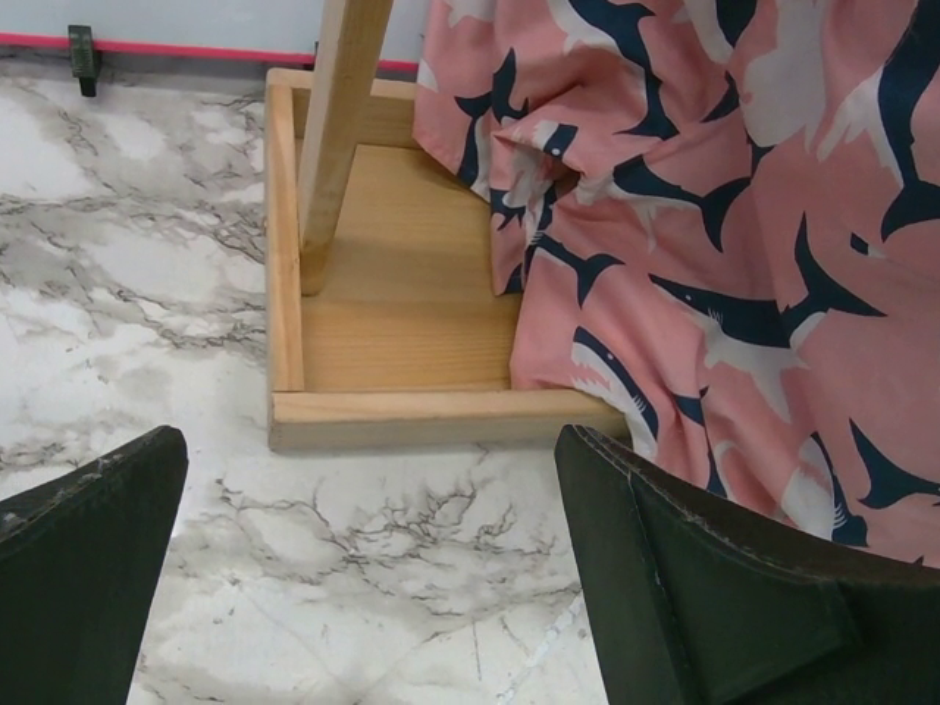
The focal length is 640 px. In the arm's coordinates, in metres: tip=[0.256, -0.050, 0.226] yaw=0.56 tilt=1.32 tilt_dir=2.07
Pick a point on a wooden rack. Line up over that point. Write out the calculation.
Wooden rack: pixel (392, 326)
Spot straight below the gripper: (297, 564)
Gap right in the picture ≈ 0.051 m
Gap up in the picture ≈ 0.145 m
Picture right, in the arm's axes = (cos(yaw), sin(yaw)) = (cos(0.56), sin(0.56)) = (0.847, 0.531)
Picture up, in the arm's axes = (-sin(yaw), cos(yaw)) = (-0.531, 0.847)
Move = gap right · picture right + gap up · picture up = 0.051 · (0.847, 0.531) + 0.145 · (-0.531, 0.847) = (-0.034, 0.150) m
New position = tip + move = (0.256, -0.050) + (-0.034, 0.150) = (0.222, 0.100) m
Length of the move = √((-0.034)² + 0.150²) = 0.154 m
Lined up already (within 0.02 m)? 0.154 ≥ 0.02, so no
